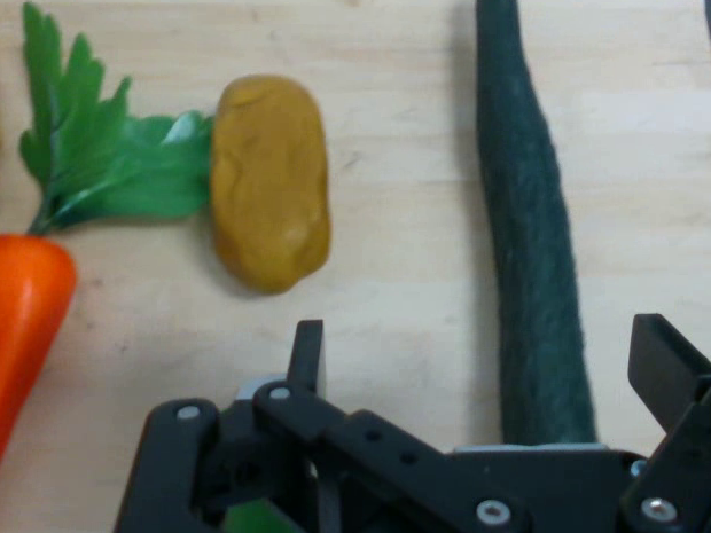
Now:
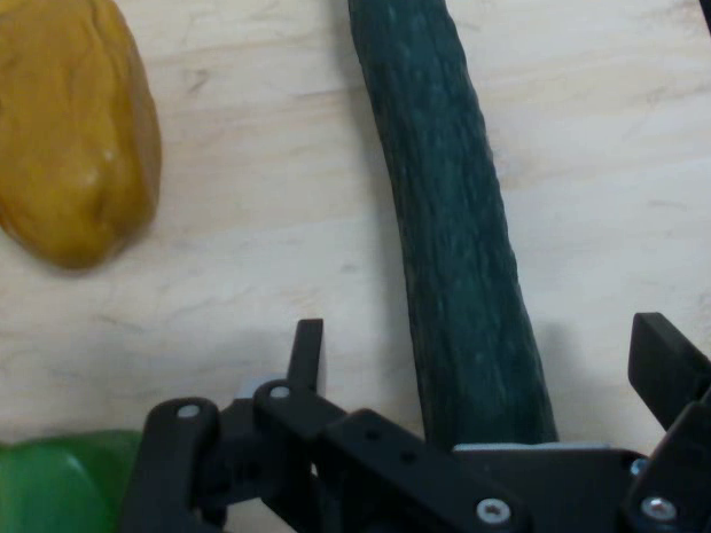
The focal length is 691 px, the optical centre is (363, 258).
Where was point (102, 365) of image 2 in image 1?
[264, 366]
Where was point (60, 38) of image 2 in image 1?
[286, 129]
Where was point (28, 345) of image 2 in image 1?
[209, 343]
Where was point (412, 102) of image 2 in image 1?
[523, 207]
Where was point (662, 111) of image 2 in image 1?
[698, 234]
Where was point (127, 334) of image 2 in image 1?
[284, 345]
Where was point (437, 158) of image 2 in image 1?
[539, 251]
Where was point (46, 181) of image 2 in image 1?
[271, 231]
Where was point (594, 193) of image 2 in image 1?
[641, 289]
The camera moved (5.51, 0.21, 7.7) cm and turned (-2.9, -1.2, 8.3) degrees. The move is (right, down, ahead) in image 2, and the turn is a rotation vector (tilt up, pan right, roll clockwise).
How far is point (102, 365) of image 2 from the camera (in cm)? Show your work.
Same point in image 1: (264, 366)
Lens distortion: small
Without the rotation = (264, 366) rotated by (2.9, 1.2, -8.3) degrees = (293, 342)
Parallax in x = 293 − 102 = 191 px
Pixels from centre = 293 − 363 = -70 px
Depth = (focal length × move right − pixels from centre × move ahead) / parallax = (691 × 5.51 − (-70) × 7.7) / 191 = (3807.41 − (-539)) / 191 = 4346.41 / 191 = 22.8 cm
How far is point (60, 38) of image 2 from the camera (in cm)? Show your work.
Same point in image 1: (286, 129)
Lens distortion: small
Without the rotation = (286, 129) rotated by (2.9, 1.2, -8.3) degrees = (279, 104)
Parallax in x = 279 − 60 = 219 px
Pixels from centre = 279 − 363 = -84 px
Depth = (focal length × move right − pixels from centre × move ahead) / parallax = (691 × 5.51 − (-84) × 7.7) / 219 = (3807.41 − (-646.8)) / 219 = 4454.21 / 219 = 20.3 cm
